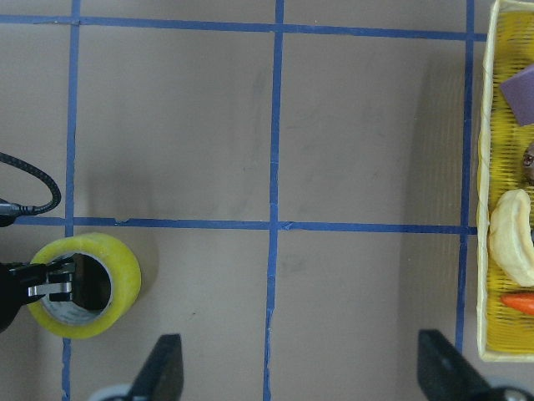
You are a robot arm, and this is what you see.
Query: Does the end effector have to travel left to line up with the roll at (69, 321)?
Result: Yes
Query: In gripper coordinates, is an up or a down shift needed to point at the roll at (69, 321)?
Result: It's down.
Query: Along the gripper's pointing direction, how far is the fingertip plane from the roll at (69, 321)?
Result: The roll at (69, 321) is 25.5 cm ahead.
